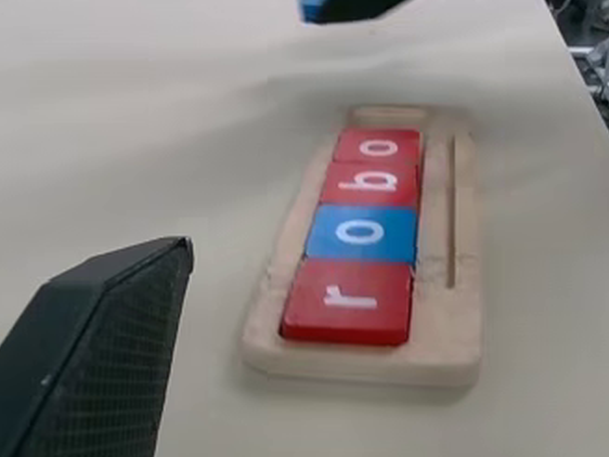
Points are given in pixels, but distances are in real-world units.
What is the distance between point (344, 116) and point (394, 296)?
0.462ft

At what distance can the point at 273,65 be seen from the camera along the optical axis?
35.6 centimetres

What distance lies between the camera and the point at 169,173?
274 mm

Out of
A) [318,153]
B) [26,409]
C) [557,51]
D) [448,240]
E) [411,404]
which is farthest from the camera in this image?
[557,51]

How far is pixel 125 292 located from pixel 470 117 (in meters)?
0.24

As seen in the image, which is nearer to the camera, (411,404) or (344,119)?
(411,404)

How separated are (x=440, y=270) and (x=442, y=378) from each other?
38 mm

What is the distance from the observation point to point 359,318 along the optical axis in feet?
0.58

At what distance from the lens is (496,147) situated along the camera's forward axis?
28.2cm

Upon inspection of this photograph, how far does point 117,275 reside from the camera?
83 millimetres

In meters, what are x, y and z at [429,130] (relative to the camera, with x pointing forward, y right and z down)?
(0.283, 0.049, -0.038)

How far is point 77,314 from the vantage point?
73 millimetres

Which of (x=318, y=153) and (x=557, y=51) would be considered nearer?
(x=318, y=153)

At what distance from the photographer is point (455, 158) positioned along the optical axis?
258 mm

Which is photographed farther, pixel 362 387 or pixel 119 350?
pixel 362 387

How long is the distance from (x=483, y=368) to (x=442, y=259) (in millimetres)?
39

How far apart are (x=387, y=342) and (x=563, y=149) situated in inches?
5.71

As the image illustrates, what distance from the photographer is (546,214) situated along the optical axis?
236 millimetres

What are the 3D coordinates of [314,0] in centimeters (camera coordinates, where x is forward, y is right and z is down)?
(34.3, 0.5, -10.7)

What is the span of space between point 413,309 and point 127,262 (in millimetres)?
109

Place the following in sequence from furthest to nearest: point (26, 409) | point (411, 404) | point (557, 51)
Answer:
1. point (557, 51)
2. point (411, 404)
3. point (26, 409)

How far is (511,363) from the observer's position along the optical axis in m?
0.18

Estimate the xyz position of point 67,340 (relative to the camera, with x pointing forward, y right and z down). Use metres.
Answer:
(0.070, -0.022, 0.010)
